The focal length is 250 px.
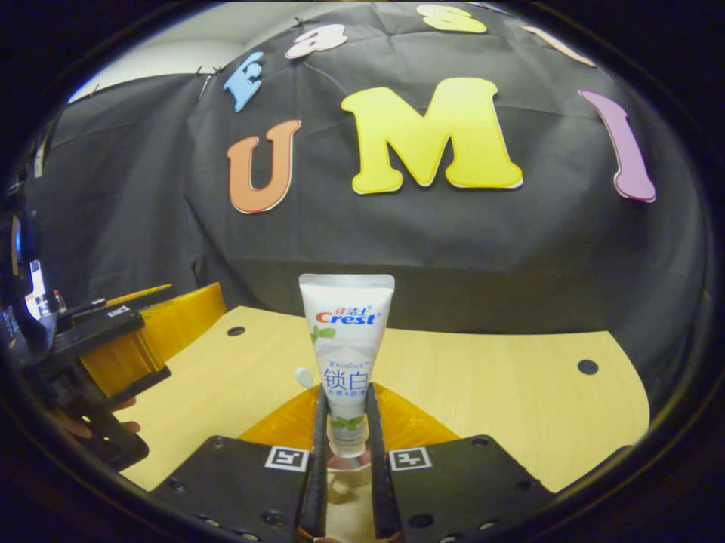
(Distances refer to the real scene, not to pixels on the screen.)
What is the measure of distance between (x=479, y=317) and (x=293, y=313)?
0.500m

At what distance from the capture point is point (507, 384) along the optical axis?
293 millimetres

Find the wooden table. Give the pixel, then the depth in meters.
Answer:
(509,392), 0.275 meters

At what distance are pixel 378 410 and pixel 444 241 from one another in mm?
433

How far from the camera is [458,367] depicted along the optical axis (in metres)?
0.359

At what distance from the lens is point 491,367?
34.0 centimetres

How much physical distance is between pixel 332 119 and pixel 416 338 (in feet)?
1.937

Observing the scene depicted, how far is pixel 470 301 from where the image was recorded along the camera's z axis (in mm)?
502

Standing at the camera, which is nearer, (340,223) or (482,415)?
(482,415)

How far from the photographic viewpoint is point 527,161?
0.355 metres

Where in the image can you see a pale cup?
(343, 471)

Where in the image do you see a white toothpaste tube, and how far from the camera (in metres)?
(348,339), 0.097 metres

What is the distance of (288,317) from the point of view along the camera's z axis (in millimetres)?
633

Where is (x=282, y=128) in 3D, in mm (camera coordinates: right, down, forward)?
(-201, -443, 542)

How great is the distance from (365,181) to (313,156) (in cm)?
15.9

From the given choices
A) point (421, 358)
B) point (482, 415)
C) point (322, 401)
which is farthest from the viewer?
point (421, 358)

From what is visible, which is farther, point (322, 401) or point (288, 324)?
point (288, 324)

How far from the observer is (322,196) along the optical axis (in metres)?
0.559

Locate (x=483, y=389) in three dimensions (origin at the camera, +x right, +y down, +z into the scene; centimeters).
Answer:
(18.3, 18.9, 29.5)

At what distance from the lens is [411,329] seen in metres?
0.566
